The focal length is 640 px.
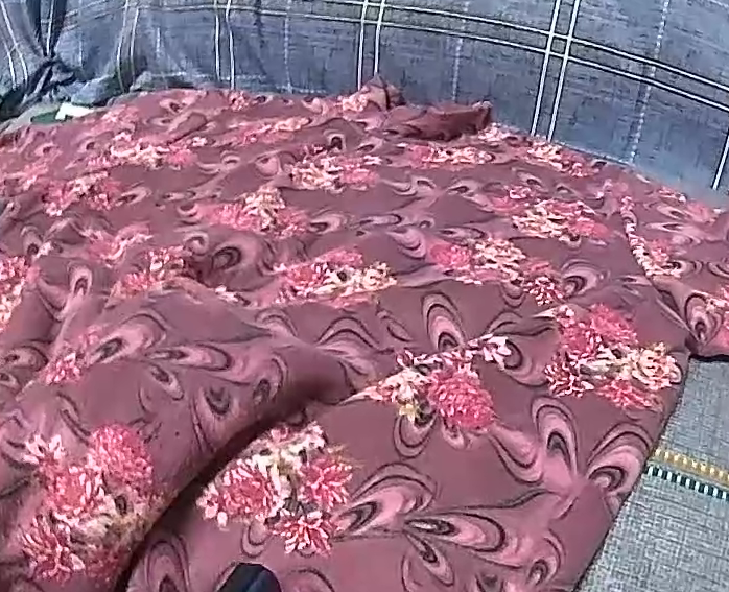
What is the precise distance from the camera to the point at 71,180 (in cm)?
40.5

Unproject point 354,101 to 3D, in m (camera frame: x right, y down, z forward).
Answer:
(-0.012, -0.150, 0.483)

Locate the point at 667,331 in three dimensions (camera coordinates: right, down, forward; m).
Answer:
(0.133, 0.014, 0.261)

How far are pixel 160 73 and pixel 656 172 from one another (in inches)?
17.44

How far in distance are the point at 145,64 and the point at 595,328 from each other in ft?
1.618

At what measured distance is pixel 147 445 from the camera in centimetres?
20.3

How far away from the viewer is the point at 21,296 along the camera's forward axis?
0.298 m

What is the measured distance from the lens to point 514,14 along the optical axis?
0.455 metres

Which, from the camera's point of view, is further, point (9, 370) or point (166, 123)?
point (166, 123)

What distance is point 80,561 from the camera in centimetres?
18.2

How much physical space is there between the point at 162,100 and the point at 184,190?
0.569 feet

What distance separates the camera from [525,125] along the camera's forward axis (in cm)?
47.5

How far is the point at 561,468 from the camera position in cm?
21.6

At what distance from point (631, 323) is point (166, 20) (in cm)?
49.6

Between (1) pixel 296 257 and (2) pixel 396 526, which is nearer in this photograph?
(2) pixel 396 526

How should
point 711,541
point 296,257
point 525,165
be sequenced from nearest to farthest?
point 711,541, point 296,257, point 525,165

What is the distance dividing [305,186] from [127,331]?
0.178m

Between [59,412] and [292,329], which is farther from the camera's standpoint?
[292,329]

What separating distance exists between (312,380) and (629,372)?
0.130 metres

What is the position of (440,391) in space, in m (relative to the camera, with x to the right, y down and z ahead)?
(0.029, 0.036, 0.241)

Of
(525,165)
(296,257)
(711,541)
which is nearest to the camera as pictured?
(711,541)

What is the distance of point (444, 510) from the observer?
20.3 cm

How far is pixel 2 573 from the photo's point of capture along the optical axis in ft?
0.558
